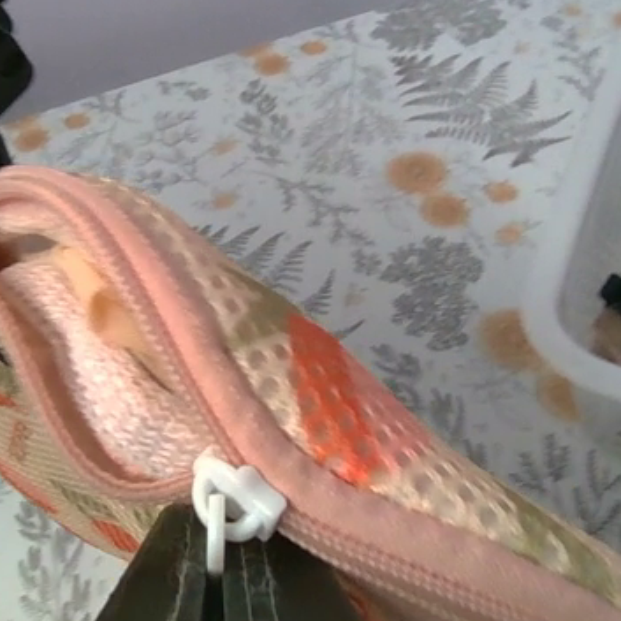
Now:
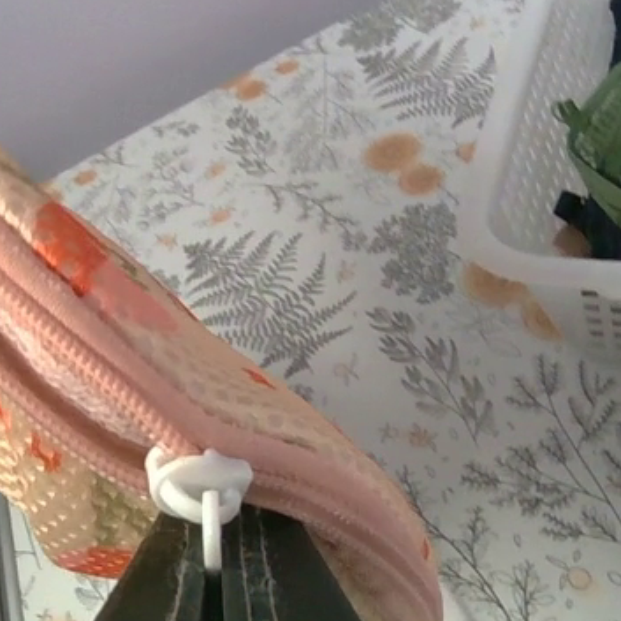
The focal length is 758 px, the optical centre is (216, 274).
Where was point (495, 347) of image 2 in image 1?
[504, 415]
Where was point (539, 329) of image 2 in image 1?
[553, 405]
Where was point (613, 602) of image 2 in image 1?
out of view
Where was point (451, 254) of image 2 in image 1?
[468, 301]
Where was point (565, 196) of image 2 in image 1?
[614, 278]
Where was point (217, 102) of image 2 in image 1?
[232, 70]
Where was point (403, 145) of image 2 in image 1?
[430, 167]
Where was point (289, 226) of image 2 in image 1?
[298, 229]
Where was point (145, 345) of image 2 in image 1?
moved
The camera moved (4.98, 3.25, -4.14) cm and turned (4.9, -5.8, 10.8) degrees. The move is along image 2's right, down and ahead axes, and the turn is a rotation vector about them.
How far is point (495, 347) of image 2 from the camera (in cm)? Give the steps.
In image 1: (504, 415)
Lens distortion: small
Corrected for the turn = (504, 415) rotated by (-4.9, 5.8, -10.8) degrees = (631, 423)
Shift in x = 631 − 495 = 136 px
Pixels from centre = 631 − 216 = 415 px
Depth = (focal length × move right − pixels from centre × move ahead) / shift = (758 × 4.98 − 415 × (-4.14)) / 136 = (3774.84 − (-1718.1)) / 136 = 5492.94 / 136 = 40.4 cm
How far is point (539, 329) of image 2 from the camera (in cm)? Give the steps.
In image 1: (553, 405)
Lens distortion: small
Corrected for the turn = (553, 405) rotated by (-4.9, 5.8, -10.8) degrees = (682, 403)
Shift in x = 682 − 539 = 143 px
Pixels from centre = 682 − 216 = 466 px
Depth = (focal length × move right − pixels from centre × move ahead) / shift = (758 × 4.98 − 466 × (-4.14)) / 143 = (3774.84 − (-1929.24)) / 143 = 5704.08 / 143 = 39.9 cm
